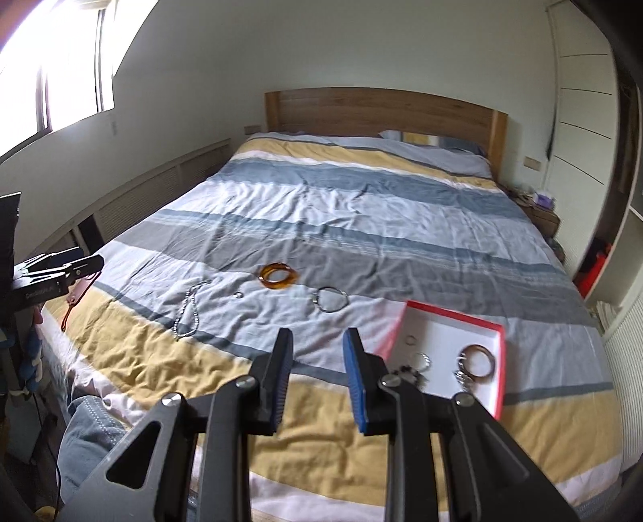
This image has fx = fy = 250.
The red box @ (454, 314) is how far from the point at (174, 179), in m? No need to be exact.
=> It comes to 1.90m.
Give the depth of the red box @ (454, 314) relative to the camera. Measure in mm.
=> Its depth is about 400mm.
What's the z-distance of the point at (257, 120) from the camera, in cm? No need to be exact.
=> Approximately 180cm.
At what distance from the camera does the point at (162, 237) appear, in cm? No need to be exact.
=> Its depth is about 71cm.
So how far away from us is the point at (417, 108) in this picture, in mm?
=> About 1349mm.
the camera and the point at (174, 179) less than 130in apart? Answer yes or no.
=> yes
